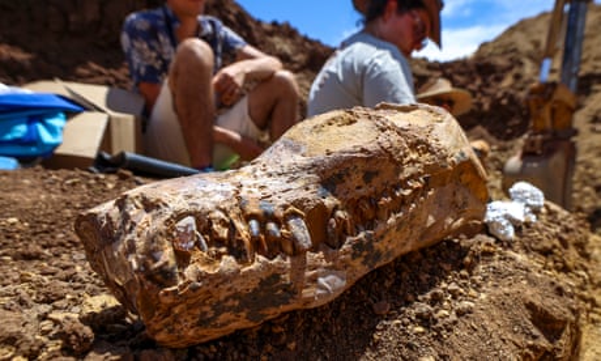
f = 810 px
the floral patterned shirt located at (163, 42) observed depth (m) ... 2.9
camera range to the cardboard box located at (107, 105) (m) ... 3.0
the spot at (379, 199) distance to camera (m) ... 1.8
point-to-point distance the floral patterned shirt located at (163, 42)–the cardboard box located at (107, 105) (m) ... 0.3
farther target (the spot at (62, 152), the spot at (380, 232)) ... spot at (62, 152)
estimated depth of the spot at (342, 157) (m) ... 1.8
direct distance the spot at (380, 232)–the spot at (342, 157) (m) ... 0.2
